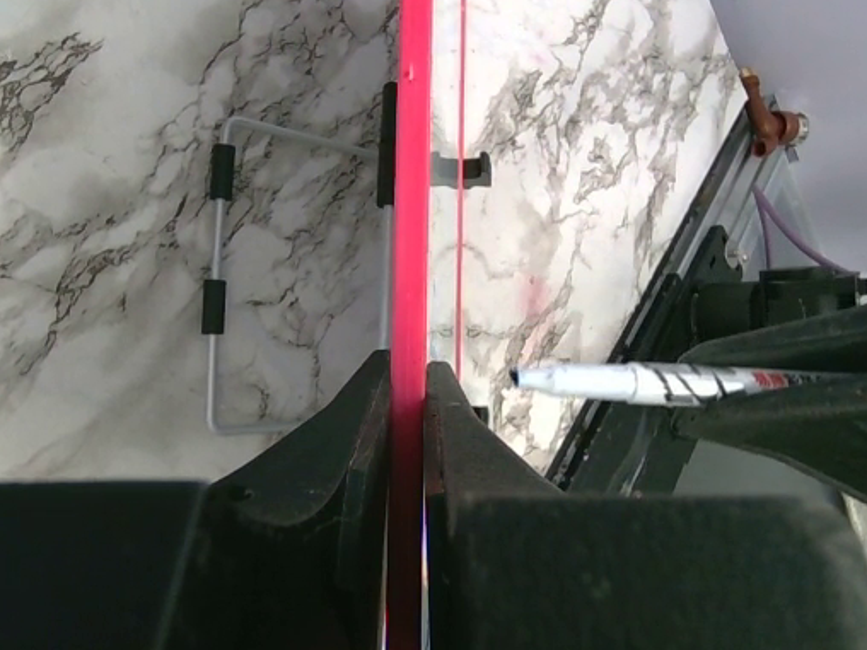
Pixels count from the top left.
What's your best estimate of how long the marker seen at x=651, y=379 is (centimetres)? Around 6.5 centimetres long.
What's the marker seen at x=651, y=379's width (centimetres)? I'd say 1.1 centimetres.
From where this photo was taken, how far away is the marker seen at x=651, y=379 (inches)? Approximately 6.4 inches.
